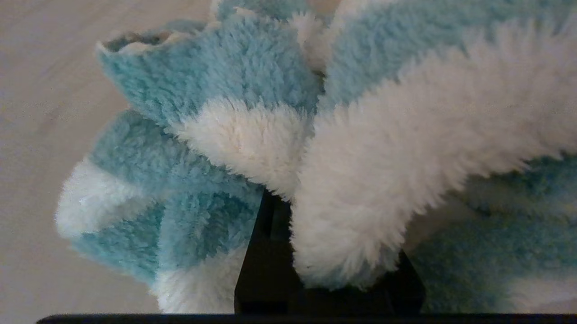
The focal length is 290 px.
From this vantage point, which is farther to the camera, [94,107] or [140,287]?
[94,107]

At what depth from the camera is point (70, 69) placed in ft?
0.610

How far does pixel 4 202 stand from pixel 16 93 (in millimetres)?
70

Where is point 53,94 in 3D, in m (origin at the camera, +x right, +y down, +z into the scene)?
(-0.147, -0.043, 0.178)

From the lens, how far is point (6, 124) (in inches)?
6.58

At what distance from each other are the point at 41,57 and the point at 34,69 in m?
0.010

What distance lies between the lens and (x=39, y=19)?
0.654ft

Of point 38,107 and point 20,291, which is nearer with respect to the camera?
point 20,291

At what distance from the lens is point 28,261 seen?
0.140 metres

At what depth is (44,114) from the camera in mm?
172

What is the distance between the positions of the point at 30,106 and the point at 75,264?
0.104 meters

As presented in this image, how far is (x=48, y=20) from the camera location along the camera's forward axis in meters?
0.200

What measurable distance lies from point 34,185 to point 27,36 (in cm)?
11.1

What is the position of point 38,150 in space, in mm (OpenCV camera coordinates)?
(-143, -7, 163)

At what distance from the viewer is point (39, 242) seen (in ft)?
0.474

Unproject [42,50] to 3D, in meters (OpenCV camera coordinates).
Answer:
(-0.164, -0.075, 0.189)

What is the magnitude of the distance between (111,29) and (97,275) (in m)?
0.164

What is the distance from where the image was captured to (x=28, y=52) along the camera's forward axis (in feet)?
0.617

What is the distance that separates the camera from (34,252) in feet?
0.467

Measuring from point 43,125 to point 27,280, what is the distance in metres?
0.087
